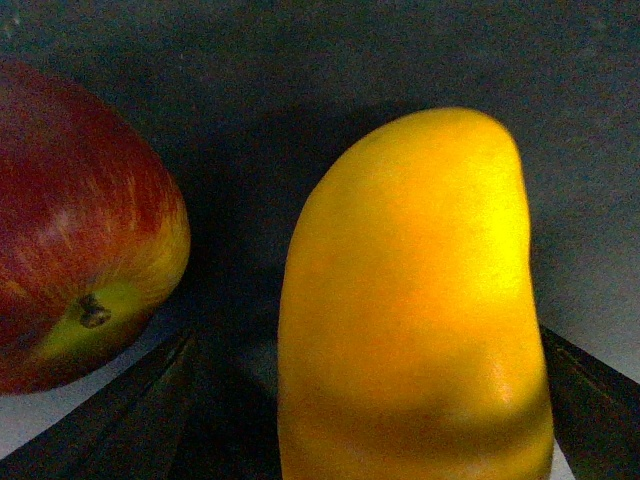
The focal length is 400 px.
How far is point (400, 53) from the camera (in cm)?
11.8
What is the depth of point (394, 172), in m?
0.076
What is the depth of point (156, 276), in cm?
9.9
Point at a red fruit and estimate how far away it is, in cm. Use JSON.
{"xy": [80, 230], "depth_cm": 7.8}
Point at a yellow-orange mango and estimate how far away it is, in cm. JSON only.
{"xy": [415, 300], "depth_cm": 7.0}
